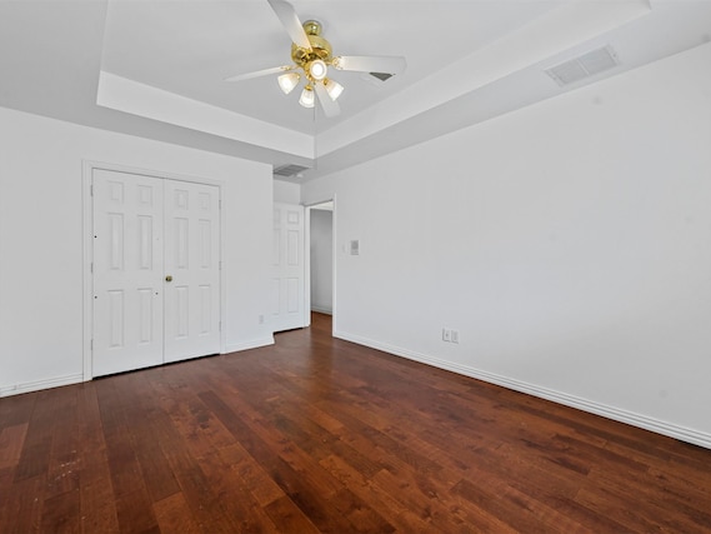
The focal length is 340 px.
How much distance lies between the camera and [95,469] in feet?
6.07

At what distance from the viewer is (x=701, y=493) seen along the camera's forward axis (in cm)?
182

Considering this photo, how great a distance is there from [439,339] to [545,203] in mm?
1700

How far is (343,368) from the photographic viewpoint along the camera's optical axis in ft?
12.0

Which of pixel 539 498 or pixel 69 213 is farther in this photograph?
pixel 69 213

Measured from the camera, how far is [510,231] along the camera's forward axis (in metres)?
3.17

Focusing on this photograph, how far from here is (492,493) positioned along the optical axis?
177 centimetres

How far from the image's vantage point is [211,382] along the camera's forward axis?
320 cm

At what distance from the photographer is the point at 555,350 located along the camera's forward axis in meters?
2.90

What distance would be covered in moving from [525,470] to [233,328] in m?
3.41

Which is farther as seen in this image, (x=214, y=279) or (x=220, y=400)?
(x=214, y=279)

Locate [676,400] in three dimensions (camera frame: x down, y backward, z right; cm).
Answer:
(89, -237, 213)

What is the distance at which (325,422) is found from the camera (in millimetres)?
2452

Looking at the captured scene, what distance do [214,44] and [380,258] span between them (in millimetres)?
2838

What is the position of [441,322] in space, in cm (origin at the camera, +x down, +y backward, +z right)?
(60, -373, 93)

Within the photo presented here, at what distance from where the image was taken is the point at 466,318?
11.5 feet

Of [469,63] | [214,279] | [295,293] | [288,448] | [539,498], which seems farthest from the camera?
[295,293]

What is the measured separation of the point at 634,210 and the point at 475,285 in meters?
1.35

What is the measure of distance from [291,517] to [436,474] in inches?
32.2

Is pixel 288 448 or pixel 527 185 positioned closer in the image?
pixel 288 448

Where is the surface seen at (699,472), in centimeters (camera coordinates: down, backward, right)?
(114, -199, 191)

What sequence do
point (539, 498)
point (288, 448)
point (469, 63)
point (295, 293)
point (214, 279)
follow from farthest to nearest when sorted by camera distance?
point (295, 293) → point (214, 279) → point (469, 63) → point (288, 448) → point (539, 498)

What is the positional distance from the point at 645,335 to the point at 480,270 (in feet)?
4.24
